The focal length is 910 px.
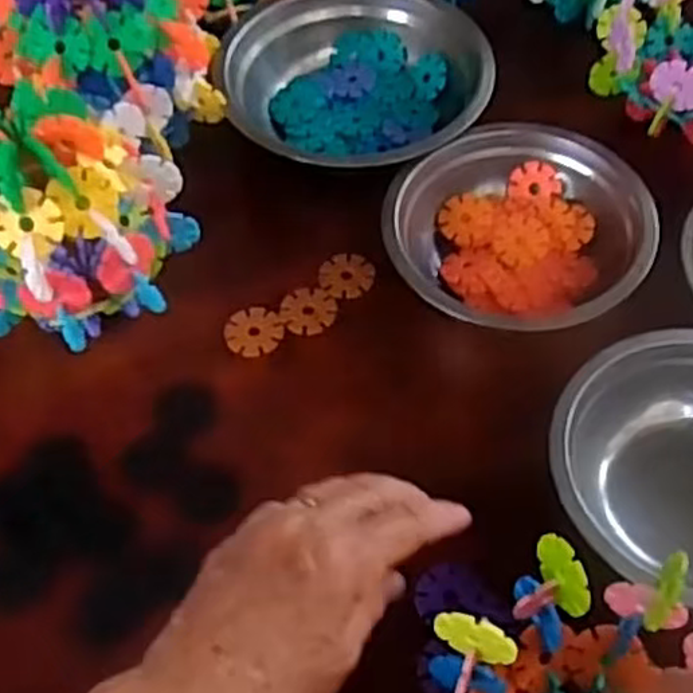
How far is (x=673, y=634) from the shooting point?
0.345 meters

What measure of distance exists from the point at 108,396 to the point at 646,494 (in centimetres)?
28.2

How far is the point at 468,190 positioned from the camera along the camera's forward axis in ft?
1.772

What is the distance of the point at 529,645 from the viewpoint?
36.8cm

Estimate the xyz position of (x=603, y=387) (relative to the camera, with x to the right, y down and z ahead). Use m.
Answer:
(0.126, 0.020, 0.438)

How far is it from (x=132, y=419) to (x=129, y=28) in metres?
0.205

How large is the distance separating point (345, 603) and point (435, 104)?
0.367 m

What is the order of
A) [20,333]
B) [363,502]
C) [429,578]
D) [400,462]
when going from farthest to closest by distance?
[20,333]
[400,462]
[429,578]
[363,502]

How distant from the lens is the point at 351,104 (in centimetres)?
59.2

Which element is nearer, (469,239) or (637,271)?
(637,271)

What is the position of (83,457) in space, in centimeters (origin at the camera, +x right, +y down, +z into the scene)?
(-13.2, 5.6, 47.1)

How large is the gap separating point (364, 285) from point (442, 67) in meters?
0.169

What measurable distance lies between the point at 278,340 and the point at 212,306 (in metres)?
0.043

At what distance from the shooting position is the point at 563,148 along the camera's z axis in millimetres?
504

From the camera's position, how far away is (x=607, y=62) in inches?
21.37

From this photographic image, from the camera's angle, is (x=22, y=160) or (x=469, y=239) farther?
(x=469, y=239)

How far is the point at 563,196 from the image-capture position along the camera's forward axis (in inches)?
20.94

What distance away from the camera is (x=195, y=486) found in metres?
0.461

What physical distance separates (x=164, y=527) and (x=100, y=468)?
0.048 meters

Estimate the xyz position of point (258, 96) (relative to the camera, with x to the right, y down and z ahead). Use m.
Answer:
(-0.054, -0.155, 0.585)

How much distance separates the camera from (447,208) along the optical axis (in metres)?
0.538

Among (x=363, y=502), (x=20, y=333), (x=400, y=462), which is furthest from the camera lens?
(x=20, y=333)
